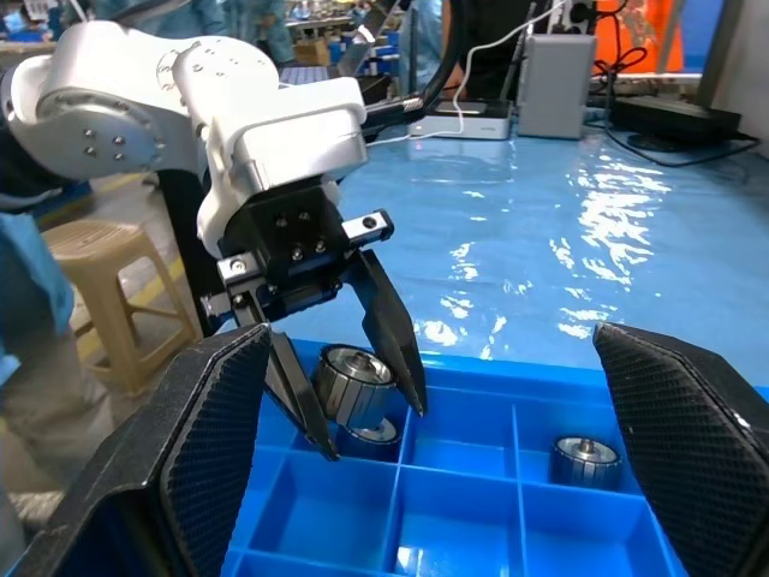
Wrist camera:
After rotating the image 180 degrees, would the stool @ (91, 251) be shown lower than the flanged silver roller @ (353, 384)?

yes

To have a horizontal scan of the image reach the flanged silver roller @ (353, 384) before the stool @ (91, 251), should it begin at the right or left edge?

right

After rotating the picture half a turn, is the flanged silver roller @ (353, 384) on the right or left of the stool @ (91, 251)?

left

